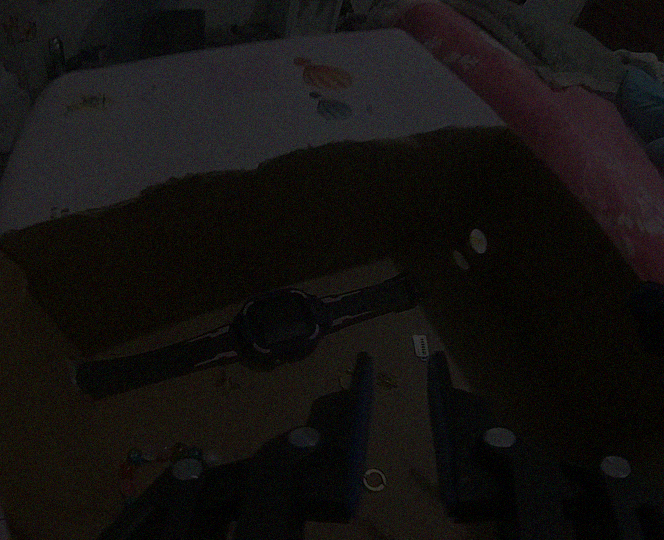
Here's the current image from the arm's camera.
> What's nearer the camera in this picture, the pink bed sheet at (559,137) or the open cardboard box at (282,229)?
the open cardboard box
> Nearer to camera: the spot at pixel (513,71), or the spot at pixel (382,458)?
the spot at pixel (382,458)
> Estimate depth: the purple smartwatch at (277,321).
222 mm
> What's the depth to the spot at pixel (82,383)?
179 mm
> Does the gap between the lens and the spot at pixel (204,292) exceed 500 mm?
no
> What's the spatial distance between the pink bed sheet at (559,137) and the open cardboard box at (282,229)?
373 mm
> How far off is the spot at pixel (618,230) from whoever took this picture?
317 mm
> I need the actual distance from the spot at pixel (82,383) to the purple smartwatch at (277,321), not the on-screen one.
128 mm
